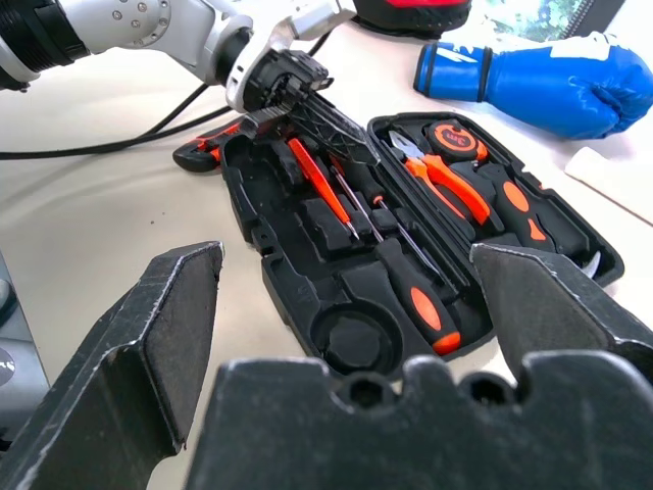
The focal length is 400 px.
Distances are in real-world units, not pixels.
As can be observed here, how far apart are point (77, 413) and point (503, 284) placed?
0.081 m

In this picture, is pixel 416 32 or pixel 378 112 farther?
pixel 416 32

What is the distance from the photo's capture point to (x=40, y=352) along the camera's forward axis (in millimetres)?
217

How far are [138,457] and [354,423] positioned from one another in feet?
0.122

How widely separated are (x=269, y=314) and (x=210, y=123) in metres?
0.215

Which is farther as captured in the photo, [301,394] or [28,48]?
[28,48]

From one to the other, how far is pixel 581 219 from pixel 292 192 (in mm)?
231

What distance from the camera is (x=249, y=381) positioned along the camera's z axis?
0.165 feet

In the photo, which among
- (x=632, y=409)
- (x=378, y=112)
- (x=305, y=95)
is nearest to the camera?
(x=632, y=409)

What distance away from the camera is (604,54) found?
0.390 metres

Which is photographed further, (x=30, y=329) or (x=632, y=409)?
(x=30, y=329)

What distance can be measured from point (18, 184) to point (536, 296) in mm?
347

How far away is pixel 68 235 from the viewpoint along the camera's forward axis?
0.273 metres

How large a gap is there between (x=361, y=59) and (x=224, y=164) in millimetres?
325

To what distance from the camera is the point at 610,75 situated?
386 mm

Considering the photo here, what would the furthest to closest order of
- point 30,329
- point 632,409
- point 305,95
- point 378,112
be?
point 378,112 → point 305,95 → point 30,329 → point 632,409

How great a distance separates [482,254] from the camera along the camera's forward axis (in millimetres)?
98

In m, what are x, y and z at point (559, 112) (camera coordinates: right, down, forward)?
(0.252, -0.138, 0.418)

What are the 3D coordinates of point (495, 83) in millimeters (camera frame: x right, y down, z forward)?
(196, -180, 446)

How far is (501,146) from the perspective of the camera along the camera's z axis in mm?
372

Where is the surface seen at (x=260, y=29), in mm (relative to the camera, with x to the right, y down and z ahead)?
(-41, -147, 272)

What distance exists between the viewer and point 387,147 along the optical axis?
33.4cm

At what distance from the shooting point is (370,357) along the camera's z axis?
22.3cm
